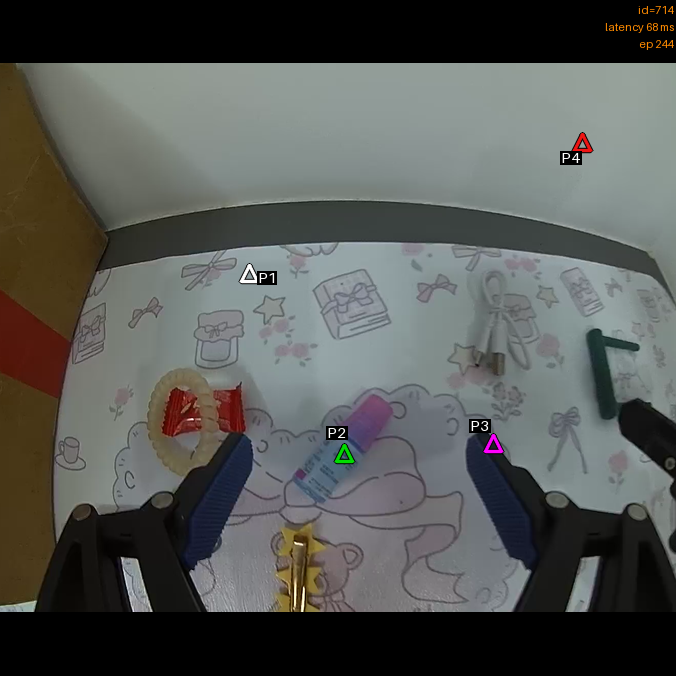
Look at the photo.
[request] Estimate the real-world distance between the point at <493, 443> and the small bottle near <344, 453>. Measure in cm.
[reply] 6.5
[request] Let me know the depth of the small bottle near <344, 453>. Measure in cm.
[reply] 13.2
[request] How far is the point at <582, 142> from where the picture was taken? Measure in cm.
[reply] 14.5
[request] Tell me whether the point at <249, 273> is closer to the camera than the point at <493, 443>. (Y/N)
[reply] N.
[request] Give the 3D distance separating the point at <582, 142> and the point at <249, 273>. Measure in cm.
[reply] 26.5
